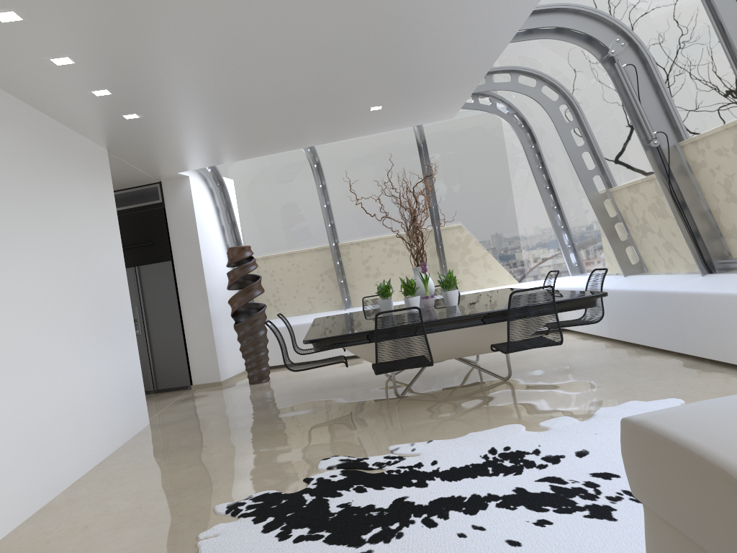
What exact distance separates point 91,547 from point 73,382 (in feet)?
6.38

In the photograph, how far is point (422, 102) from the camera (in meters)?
6.74

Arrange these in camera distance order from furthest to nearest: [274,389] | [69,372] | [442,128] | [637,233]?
1. [442,128]
2. [274,389]
3. [637,233]
4. [69,372]

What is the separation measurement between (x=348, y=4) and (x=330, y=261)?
19.1 ft

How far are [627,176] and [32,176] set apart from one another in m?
5.69

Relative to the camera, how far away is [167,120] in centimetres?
596

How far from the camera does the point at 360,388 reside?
6852 millimetres

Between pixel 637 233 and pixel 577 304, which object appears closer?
pixel 577 304

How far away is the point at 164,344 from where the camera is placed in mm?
8869

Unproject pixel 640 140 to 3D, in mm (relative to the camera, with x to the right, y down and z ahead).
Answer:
(2432, -1211, 5697)

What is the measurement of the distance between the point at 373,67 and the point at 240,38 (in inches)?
54.3

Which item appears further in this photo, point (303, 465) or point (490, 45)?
point (490, 45)

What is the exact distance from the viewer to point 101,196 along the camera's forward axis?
628cm

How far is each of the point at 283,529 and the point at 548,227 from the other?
6973 millimetres

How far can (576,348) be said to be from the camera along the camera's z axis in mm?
7254

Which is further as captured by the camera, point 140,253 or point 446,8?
point 140,253

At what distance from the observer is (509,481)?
131 inches

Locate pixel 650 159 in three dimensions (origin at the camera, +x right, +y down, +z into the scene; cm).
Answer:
(252, -104, 570)

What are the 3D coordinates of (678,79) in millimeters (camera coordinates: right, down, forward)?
(2589, -1645, 5333)

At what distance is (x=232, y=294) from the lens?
9539 mm

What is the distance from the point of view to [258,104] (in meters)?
5.91

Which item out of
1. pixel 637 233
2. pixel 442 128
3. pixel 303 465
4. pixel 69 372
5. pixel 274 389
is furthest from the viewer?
pixel 442 128

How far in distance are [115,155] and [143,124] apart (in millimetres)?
1244
